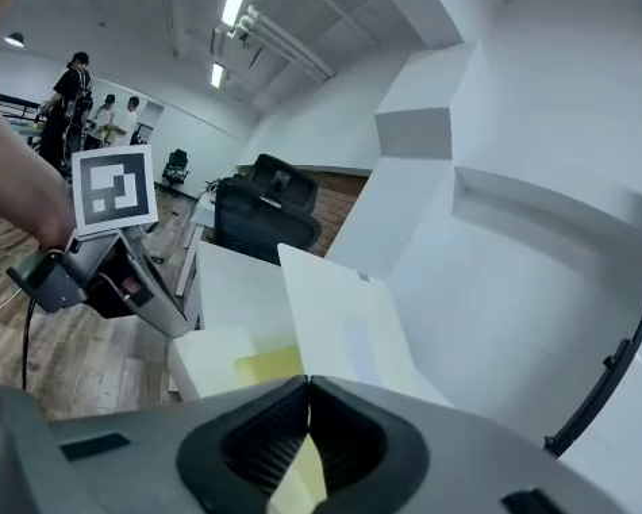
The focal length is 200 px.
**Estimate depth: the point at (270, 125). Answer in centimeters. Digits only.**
336.2

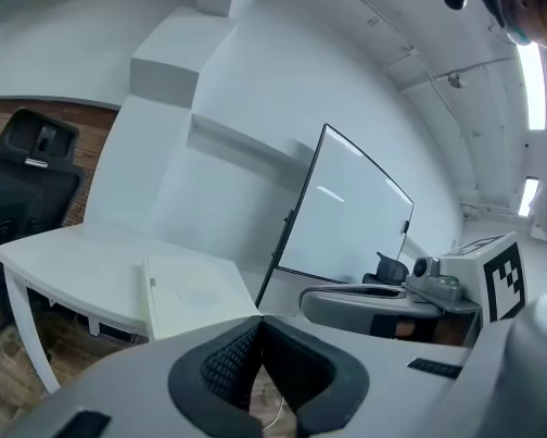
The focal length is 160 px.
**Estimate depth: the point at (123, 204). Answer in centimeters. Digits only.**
64.5

